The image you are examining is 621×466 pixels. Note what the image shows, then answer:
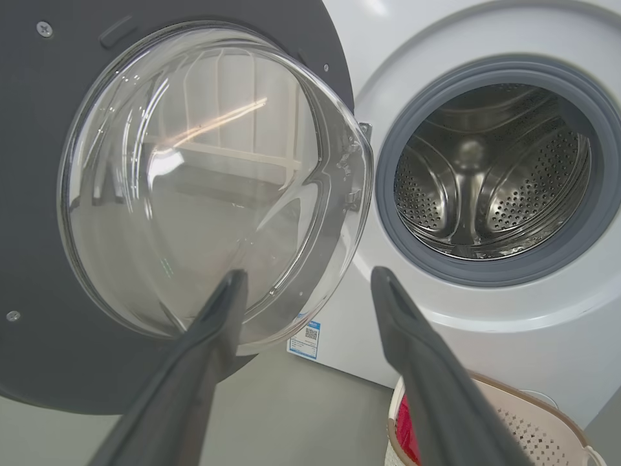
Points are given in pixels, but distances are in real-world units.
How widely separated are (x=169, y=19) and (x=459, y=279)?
1.671ft

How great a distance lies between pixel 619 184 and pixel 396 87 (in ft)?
1.043

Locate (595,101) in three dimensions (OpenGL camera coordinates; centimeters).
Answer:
(34.5, 15.9, -37.2)

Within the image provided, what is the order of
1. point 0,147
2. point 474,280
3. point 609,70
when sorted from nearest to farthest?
point 0,147 → point 609,70 → point 474,280

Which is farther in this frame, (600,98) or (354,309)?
(354,309)

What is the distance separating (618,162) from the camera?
38.8 centimetres

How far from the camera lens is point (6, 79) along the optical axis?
16.6cm

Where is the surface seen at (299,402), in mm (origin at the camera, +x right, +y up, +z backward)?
(-21, -327, -585)

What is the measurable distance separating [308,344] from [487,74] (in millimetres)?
562

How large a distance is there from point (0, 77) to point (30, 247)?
3.85 inches

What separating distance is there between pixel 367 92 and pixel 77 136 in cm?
38.2

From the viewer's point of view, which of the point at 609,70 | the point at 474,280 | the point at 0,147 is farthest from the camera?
the point at 474,280

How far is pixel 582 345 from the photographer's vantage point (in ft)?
1.479

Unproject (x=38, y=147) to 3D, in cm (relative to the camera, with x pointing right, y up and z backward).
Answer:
(-16.3, 5.2, -18.5)

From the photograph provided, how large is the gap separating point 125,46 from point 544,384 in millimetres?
689

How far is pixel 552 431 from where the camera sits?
0.477 m

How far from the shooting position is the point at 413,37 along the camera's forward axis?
1.380 feet

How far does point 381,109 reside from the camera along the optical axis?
47.0cm

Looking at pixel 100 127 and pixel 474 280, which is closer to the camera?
pixel 100 127

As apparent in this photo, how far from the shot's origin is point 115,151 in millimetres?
212

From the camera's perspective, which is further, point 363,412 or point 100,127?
point 363,412

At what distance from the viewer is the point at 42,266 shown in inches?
7.75

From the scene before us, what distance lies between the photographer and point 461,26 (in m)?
0.397
